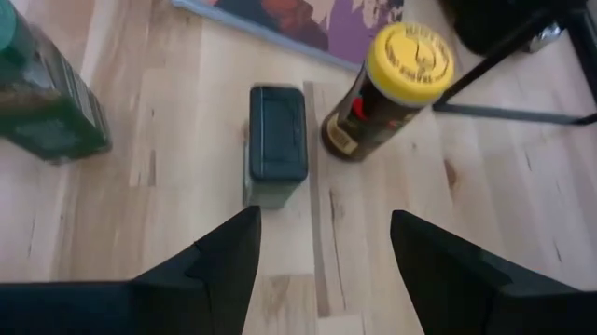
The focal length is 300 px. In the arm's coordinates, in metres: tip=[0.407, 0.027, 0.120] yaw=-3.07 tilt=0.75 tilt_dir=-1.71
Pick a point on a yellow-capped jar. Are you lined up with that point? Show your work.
Yellow-capped jar: at (395, 83)
Spot straight below the gripper: (282, 254)
Offset right in the picture ~ 0.043 m
Offset up in the picture ~ 0.077 m
Picture right, in the arm's axes = (cos(yaw), sin(yaw)) = (cos(-3.07), sin(-3.07)) = (-0.997, -0.072)
Picture up, in the arm's axes = (-sin(yaw), cos(yaw)) = (0.072, -0.997)
Move = offset right * picture right + offset up * picture up = 0.043 * (-0.997, -0.072) + 0.077 * (0.072, -0.997) = (-0.037, -0.080) m
Goal = tip + move = (0.407, 0.027) + (-0.037, -0.080) = (0.370, -0.053) m
Distance to move = sqrt((-0.037)**2 + (-0.080)**2) = 0.088 m
Lined up (within 0.02 m)? 0.088 >= 0.02, so no
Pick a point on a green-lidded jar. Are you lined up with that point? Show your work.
Green-lidded jar: at (42, 102)
Spot straight below the gripper: (282, 254)
Offset right in the picture ~ -0.135 m
Offset up in the picture ~ 0.064 m
Picture right, in the arm's axes = (cos(yaw), sin(yaw)) = (cos(-3.07), sin(-3.07)) = (-0.997, -0.072)
Picture up, in the arm's axes = (-sin(yaw), cos(yaw)) = (0.072, -0.997)
Move = offset right * picture right + offset up * picture up = -0.135 * (-0.997, -0.072) + 0.064 * (0.072, -0.997) = (0.139, -0.054) m
Goal = tip + move = (0.407, 0.027) + (0.139, -0.054) = (0.546, -0.027) m
Distance to move = sqrt(0.139**2 + (-0.054)**2) = 0.149 m
Lined up (within 0.02 m)? 0.149 >= 0.02, so no
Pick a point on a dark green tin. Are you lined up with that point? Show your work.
Dark green tin: at (278, 144)
Spot straight below the gripper: (282, 254)
Offset right in the picture ~ -0.015 m
Offset up in the picture ~ 0.049 m
Picture right, in the arm's axes = (cos(yaw), sin(yaw)) = (cos(-3.07), sin(-3.07)) = (-0.997, -0.072)
Picture up, in the arm's axes = (-sin(yaw), cos(yaw)) = (0.072, -0.997)
Move = offset right * picture right + offset up * picture up = -0.015 * (-0.997, -0.072) + 0.049 * (0.072, -0.997) = (0.018, -0.048) m
Goal = tip + move = (0.407, 0.027) + (0.018, -0.048) = (0.425, -0.021) m
Distance to move = sqrt(0.018**2 + (-0.048)**2) = 0.051 m
Lined up (within 0.02 m)? 0.051 >= 0.02, so no
